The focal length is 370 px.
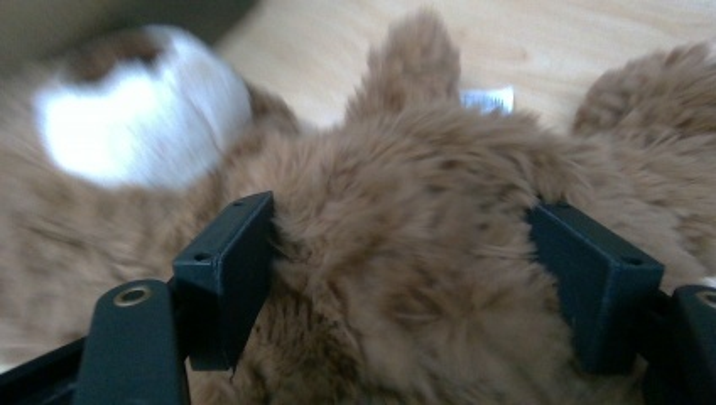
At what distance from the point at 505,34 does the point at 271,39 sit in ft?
0.519

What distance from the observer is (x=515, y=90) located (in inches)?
8.28

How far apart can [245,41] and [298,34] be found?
0.128ft

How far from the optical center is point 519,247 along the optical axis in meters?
0.094

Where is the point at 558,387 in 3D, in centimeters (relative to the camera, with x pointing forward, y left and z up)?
(7.7, -4.3, -3.9)

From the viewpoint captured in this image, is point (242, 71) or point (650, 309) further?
point (242, 71)

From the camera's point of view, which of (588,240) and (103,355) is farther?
(588,240)

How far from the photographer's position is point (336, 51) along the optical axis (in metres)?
0.245

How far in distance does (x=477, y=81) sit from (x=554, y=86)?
0.043 m

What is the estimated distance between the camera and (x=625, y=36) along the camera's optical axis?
0.215 metres

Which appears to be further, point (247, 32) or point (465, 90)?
point (247, 32)

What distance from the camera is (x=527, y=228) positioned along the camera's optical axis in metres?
0.097

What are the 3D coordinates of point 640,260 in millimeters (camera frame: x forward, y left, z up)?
(69, -54, -11)

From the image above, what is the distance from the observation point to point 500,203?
0.334 ft

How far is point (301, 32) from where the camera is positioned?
0.258m

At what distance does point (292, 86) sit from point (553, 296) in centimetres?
20.0

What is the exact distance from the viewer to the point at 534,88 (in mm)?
209

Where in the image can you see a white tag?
[487, 98]
